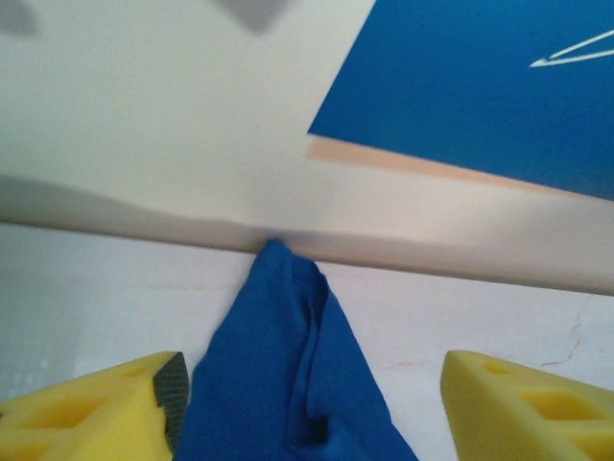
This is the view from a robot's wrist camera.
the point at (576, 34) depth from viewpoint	11.3 cm
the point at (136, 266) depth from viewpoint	23.4 cm
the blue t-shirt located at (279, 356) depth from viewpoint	23.7 cm
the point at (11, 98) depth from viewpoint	14.0 cm
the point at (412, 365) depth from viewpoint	26.8 cm
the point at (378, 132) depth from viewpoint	15.5 cm
